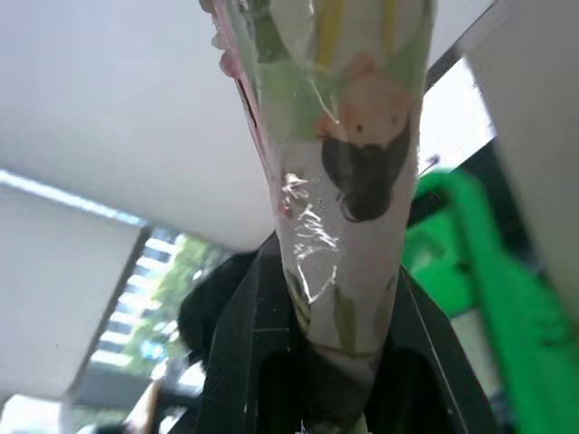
Q: What's the camera depth reading for pixel 313,405 in cm?
A: about 6.4 cm
Q: closer to camera: pixel 90,160 or pixel 371,399?
A: pixel 371,399
Q: Say the depth of pixel 48,159. Use cm.
A: about 87.0 cm
Q: Is pixel 29,111 out past 30 cm from the camera? Write 1 for yes and 0 for no.
A: 1
Q: Between pixel 457,250 and pixel 363,53, which is further from where the shot was taken?
A: pixel 457,250
